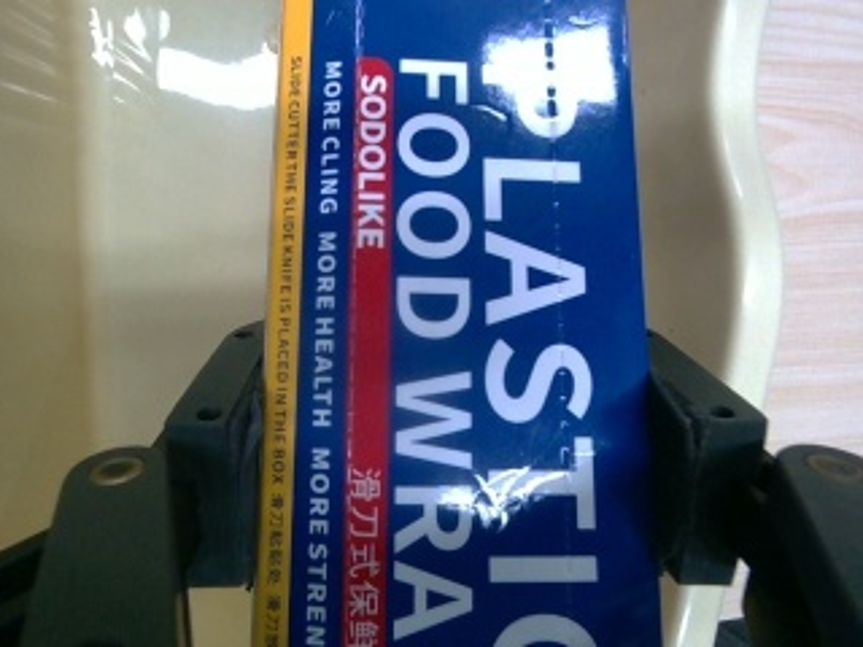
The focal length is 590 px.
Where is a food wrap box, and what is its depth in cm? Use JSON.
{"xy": [484, 335], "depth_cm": 8.1}
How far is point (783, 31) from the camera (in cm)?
24.6
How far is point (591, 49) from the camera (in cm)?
8.8
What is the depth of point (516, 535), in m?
0.078
